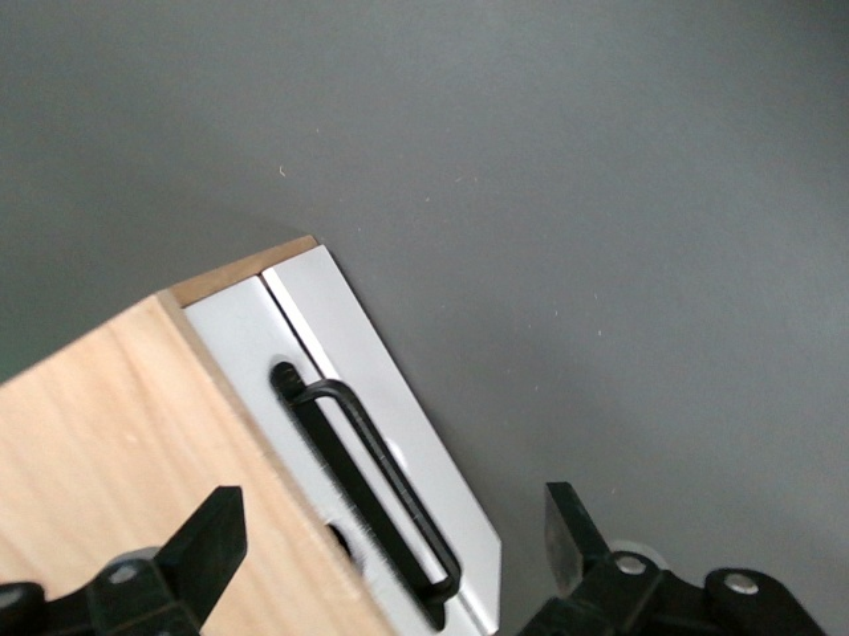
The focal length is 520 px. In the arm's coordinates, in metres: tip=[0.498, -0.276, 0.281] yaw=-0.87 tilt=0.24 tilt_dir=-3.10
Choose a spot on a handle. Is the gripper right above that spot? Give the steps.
Handle: at (431, 595)
Where the gripper would land: (465, 305)
Offset right in the image ≈ -0.008 m
Offset up in the image ≈ -0.154 m
Image right, in the arm's axes = (cos(yaw), sin(yaw)) = (cos(-0.87), sin(-0.87)) = (0.645, -0.764)
Image up, in the arm's axes = (-sin(yaw), cos(yaw)) = (0.764, 0.645)
Move = offset right * image right + offset up * image up = -0.008 * (0.645, -0.764) + (-0.154) * (0.764, 0.645) = (-0.123, -0.093) m
Goal = tip + move = (0.498, -0.276) + (-0.123, -0.093) = (0.375, -0.369) m
Length of the move = sqrt((-0.123)^2 + (-0.093)^2) = 0.154 m
Lined up (within 0.02 m)? 0.154 >= 0.02, so no
